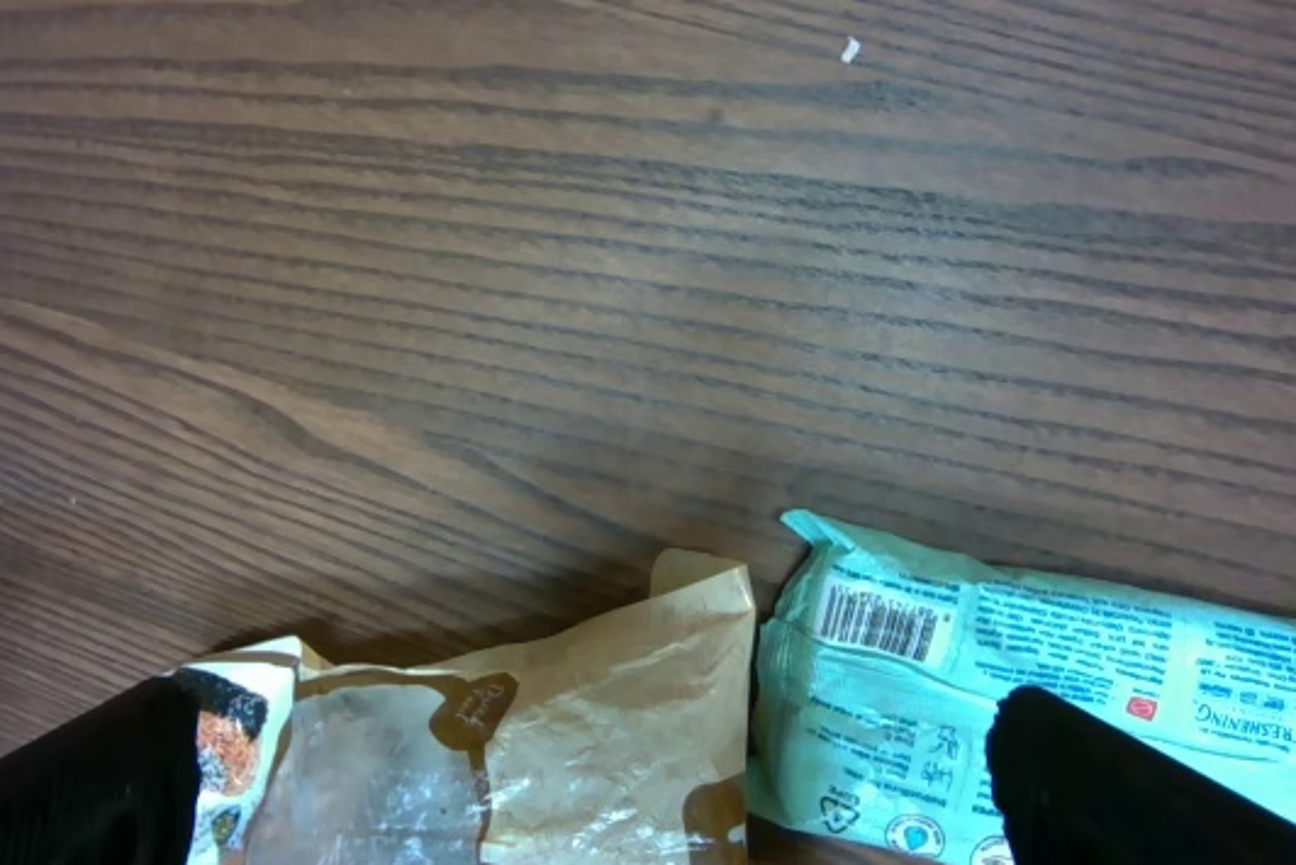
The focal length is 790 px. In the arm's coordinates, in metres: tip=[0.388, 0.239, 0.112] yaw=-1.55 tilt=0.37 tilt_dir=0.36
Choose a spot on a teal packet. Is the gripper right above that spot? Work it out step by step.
Teal packet: at (909, 629)
Where the gripper would land: (671, 530)
Gap right in the picture ≈ 0.057 m
Gap up in the picture ≈ -0.016 m
Picture right, in the arm's axes = (cos(yaw), sin(yaw)) = (cos(-1.55), sin(-1.55)) = (0.021, -1.000)
Picture up, in the arm's axes = (-sin(yaw), cos(yaw)) = (1.000, 0.021)
Move = gap right · picture right + gap up · picture up = 0.057 · (0.021, -1.000) + (-0.016) · (1.000, 0.021) = (-0.015, -0.057) m
Goal = tip + move = (0.388, 0.239) + (-0.015, -0.057) = (0.373, 0.182) m
Distance to move = √((-0.015)² + (-0.057)²) = 0.059 m
Lined up (within 0.02 m)? 0.059 ≥ 0.02, so no
